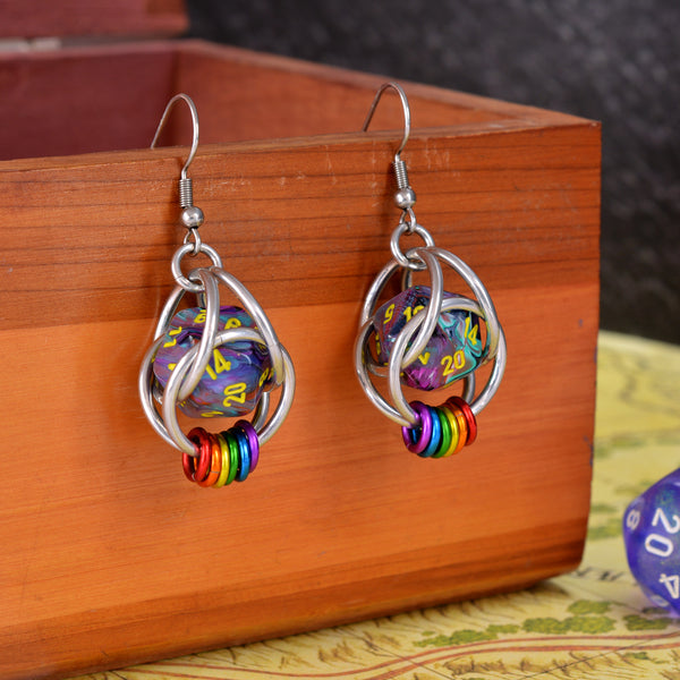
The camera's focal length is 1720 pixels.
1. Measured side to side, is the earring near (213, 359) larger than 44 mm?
nope
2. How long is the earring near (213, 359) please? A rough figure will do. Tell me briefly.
Approximately 52 mm.
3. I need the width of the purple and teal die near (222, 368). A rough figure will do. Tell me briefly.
It's about 15 mm across.
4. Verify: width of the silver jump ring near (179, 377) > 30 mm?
nope
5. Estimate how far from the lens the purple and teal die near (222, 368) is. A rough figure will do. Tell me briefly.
About 225 mm from the camera.
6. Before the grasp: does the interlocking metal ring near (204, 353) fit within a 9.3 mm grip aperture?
nope
